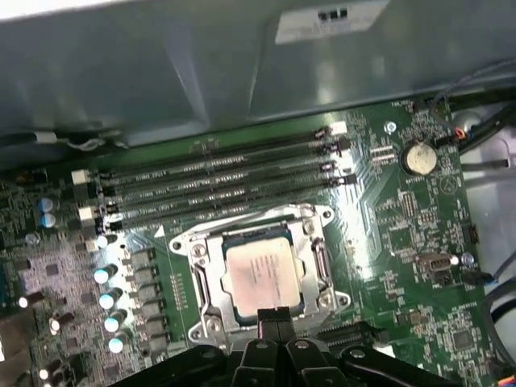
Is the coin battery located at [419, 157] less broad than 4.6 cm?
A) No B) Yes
B)
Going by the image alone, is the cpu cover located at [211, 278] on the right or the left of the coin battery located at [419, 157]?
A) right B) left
B)
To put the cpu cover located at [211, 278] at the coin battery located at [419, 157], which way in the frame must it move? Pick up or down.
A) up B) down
A)
